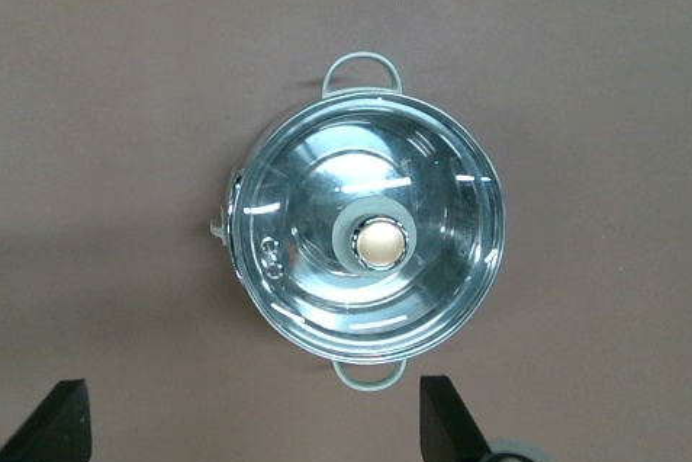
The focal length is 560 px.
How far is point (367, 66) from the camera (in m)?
0.61
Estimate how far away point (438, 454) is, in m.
0.13
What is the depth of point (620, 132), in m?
0.63
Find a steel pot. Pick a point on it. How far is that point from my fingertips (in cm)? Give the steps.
Where the fingertips would meet: at (255, 387), depth ≈ 16.4 cm
Steel pot: at (361, 230), depth ≈ 44.5 cm
Ahead = object depth − fingertip depth = 44.5 − 16.4 = 28.1 cm
Right of the fingertips ≈ 6.6 cm
Down from the fingertips ≈ -2.2 cm
Distance = √(ahead² + right² + down²) = √(28.1² + 6.6² + (-2.2)²) = 28.9 cm
